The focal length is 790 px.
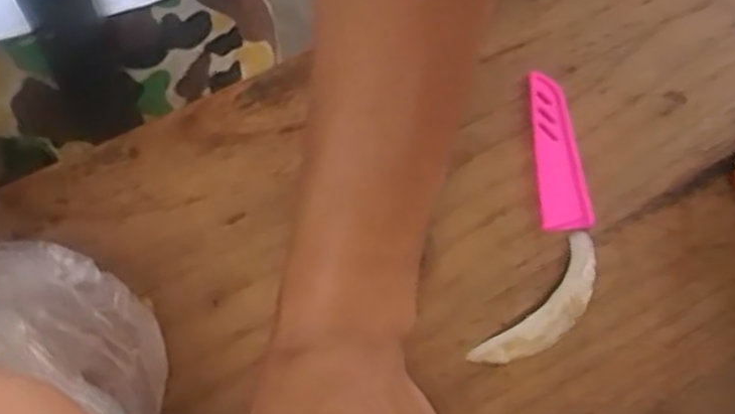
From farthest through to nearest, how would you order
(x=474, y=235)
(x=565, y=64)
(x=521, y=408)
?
1. (x=565, y=64)
2. (x=474, y=235)
3. (x=521, y=408)

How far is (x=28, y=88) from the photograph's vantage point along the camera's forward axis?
0.46 m

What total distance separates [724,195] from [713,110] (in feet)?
0.18

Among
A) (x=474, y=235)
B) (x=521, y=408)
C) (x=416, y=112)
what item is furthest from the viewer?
(x=474, y=235)

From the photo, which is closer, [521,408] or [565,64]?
[521,408]

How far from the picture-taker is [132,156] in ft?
1.29

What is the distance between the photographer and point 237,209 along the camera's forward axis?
38.0 cm

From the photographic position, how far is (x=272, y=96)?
0.41m

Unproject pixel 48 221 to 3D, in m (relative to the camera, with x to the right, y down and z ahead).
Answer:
(-0.142, 0.007, 0.375)

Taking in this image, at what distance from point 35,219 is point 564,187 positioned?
0.25 m

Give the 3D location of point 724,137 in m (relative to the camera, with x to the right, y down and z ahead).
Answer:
(0.187, -0.037, 0.396)

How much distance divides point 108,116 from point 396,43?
25.2cm

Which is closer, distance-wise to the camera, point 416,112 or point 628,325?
point 416,112

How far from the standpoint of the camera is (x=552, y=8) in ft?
1.44

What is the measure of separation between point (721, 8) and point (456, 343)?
266 mm

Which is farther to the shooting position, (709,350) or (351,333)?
(709,350)

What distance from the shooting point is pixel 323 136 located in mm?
291

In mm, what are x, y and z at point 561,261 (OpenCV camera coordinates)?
(91, 25, 361)

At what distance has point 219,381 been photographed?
34.4 centimetres

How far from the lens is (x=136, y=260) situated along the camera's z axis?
0.37m

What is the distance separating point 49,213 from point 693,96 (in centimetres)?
32.9

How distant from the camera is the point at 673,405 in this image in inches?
13.12
